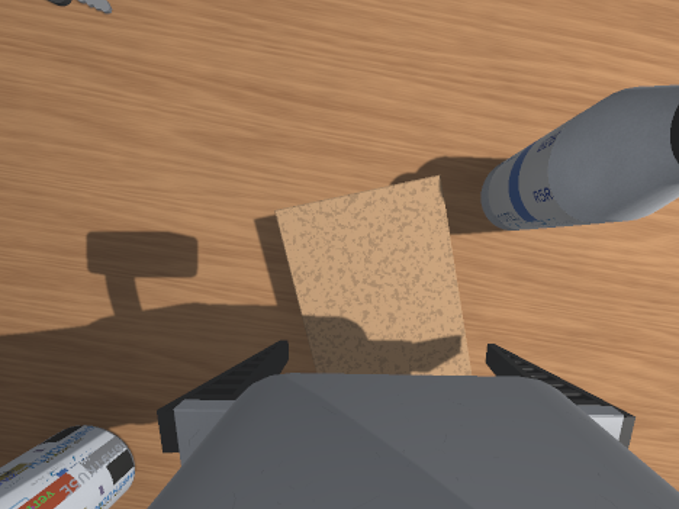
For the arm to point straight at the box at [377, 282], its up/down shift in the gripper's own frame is 3.5 cm up.
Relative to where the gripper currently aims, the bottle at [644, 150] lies 8.1 cm to the right and 9.1 cm up.
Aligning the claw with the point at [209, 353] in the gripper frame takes 14.0 cm to the left and 3.1 cm down.
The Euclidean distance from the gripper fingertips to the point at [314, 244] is 7.6 cm.
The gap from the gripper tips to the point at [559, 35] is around 24.1 cm.
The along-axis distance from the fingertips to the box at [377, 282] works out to 2.4 cm.
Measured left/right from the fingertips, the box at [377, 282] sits 0.5 cm to the left.
